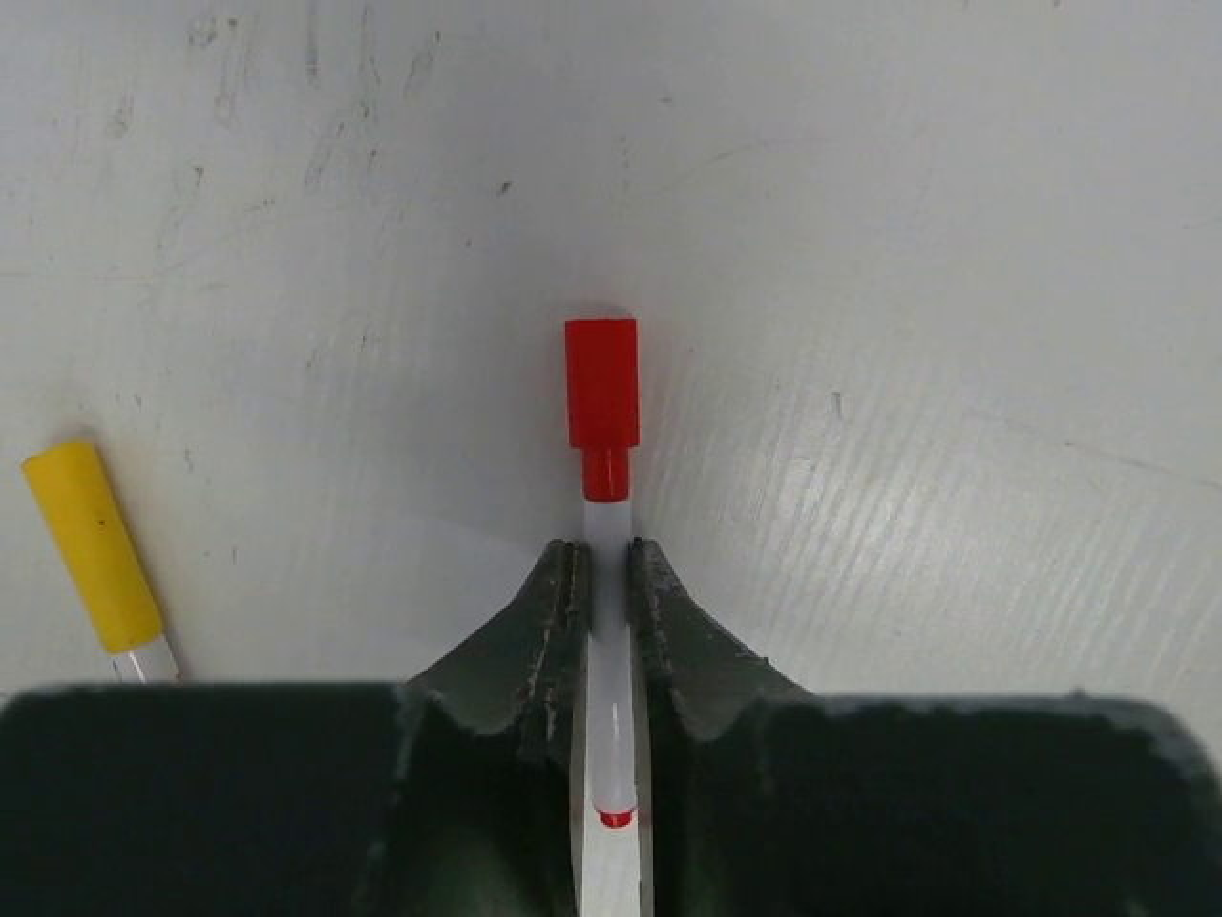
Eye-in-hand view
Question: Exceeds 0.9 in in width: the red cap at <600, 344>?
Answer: No

